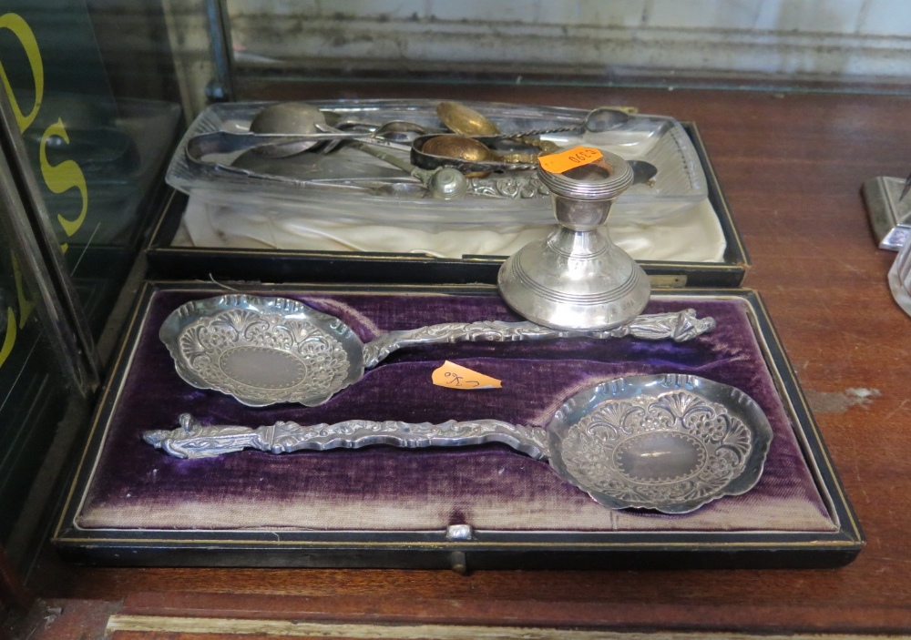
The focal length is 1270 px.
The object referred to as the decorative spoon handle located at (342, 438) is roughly 13.4 cm long.
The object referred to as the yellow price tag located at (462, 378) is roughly 2.5 cm long.
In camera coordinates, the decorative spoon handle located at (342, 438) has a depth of 42.1 cm.
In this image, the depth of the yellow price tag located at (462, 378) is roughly 45.0 cm.
